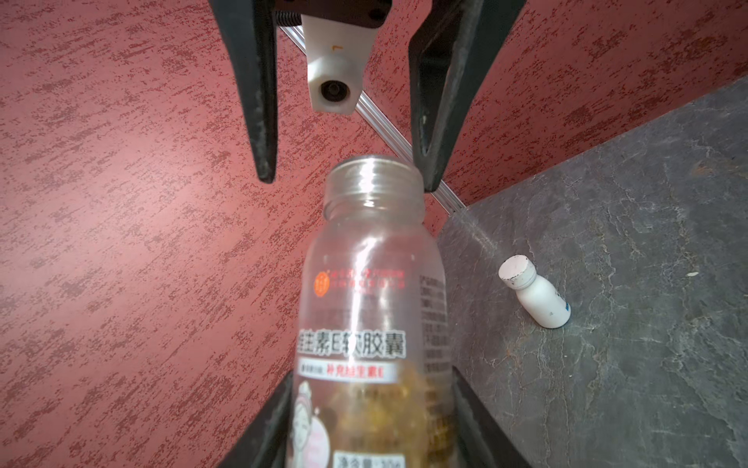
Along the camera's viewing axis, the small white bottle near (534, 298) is 25.9 centimeters out.
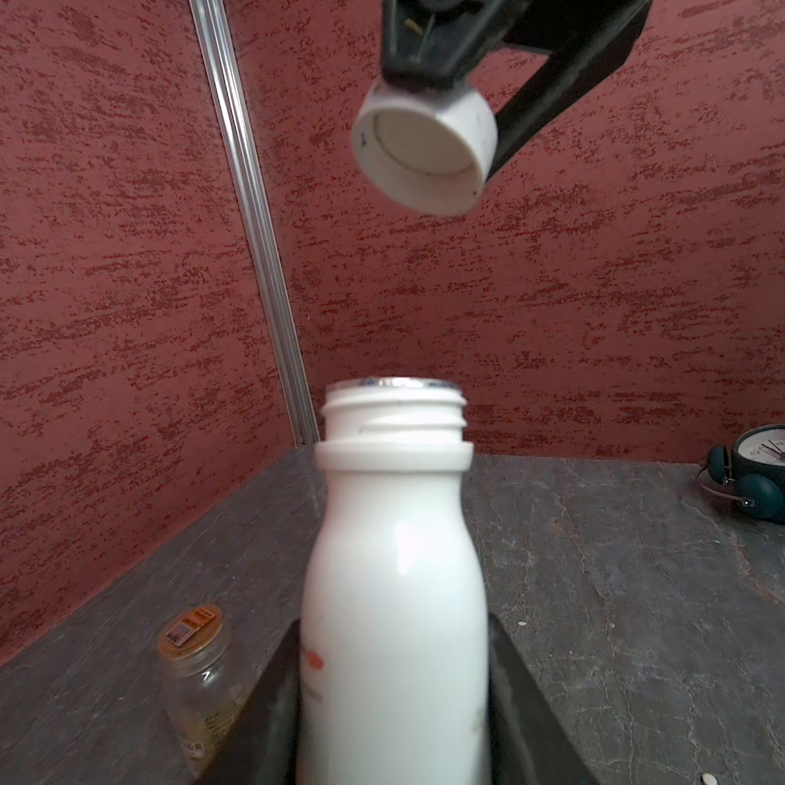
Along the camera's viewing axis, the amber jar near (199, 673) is 25.5 centimeters out.
